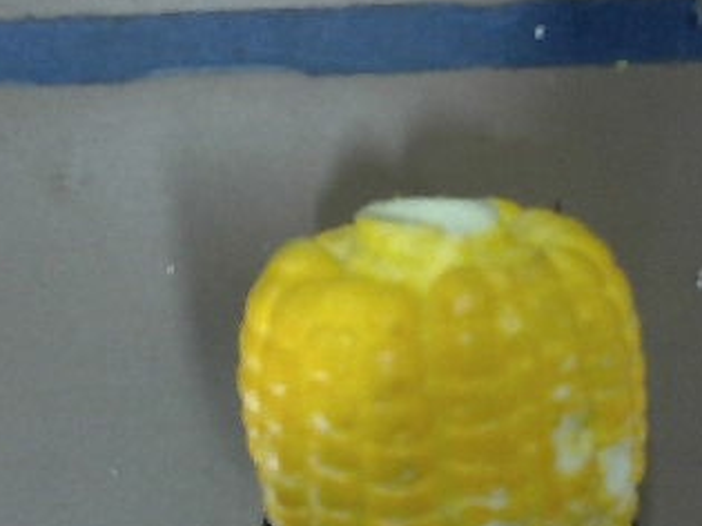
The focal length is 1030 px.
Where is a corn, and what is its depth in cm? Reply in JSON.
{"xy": [442, 368], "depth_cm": 11.8}
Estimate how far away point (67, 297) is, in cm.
17.0
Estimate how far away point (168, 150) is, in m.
0.163
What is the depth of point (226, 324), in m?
0.170
